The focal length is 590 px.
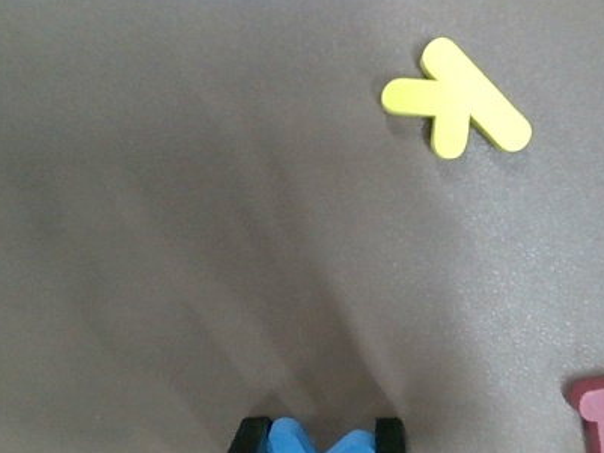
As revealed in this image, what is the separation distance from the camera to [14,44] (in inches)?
5.98

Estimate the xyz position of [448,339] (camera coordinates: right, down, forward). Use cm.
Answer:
(3.8, 2.9, 14.8)

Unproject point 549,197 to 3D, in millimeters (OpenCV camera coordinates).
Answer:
(62, -7, 142)

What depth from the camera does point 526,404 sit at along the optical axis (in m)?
0.147

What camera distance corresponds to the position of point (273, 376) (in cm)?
15.3

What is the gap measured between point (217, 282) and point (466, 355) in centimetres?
6.7

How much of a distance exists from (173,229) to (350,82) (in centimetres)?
5.8

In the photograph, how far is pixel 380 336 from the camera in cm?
14.9

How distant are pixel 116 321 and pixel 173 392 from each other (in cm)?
2.4

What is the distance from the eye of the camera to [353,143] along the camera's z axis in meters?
0.146

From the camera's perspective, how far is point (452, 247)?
146mm

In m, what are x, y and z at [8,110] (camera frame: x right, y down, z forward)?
(-0.073, -0.029, 0.153)

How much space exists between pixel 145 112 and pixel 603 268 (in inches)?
4.82

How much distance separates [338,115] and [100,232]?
0.067 m

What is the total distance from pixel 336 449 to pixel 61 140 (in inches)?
4.12

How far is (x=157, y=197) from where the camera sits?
15.2 cm

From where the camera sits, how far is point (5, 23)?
0.497 ft

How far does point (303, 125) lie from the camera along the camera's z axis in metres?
0.147
